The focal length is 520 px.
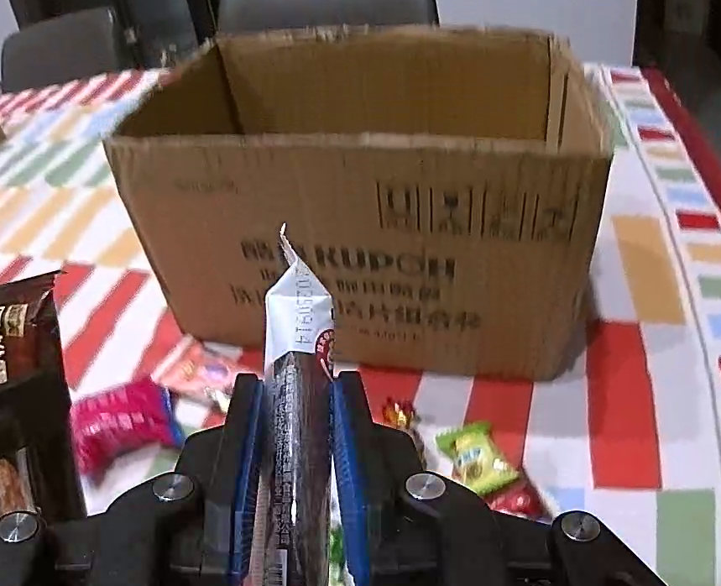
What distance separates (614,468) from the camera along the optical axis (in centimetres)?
24.2

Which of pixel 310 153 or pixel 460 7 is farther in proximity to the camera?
pixel 460 7

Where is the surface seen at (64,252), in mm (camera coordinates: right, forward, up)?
(-269, 416, 33)

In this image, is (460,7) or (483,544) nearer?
(483,544)

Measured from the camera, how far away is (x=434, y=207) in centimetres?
20.7

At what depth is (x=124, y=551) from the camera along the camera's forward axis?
0.062 metres

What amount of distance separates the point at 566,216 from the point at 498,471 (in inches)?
4.92

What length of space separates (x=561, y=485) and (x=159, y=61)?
1961 mm

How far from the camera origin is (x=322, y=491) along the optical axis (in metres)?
0.105

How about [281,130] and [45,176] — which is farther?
[45,176]

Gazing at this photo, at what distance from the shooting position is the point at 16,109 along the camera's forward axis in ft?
2.428

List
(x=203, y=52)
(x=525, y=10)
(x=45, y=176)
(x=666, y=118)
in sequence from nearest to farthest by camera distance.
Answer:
(x=203, y=52) < (x=666, y=118) < (x=45, y=176) < (x=525, y=10)

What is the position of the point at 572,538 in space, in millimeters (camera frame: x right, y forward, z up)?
(34, 71, -39)

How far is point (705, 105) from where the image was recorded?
6.531 feet

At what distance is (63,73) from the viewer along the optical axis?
0.811m

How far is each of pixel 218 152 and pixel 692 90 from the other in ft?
9.080

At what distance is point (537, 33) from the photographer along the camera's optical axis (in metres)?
0.274

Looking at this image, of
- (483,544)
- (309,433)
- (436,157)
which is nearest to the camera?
(483,544)

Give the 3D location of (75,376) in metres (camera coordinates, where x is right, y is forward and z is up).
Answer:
(-0.193, 0.314, -0.061)

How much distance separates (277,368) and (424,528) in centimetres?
5.2

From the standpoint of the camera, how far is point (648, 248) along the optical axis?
350 millimetres

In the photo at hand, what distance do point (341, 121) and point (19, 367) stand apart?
0.277m

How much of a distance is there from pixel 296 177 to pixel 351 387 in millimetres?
121
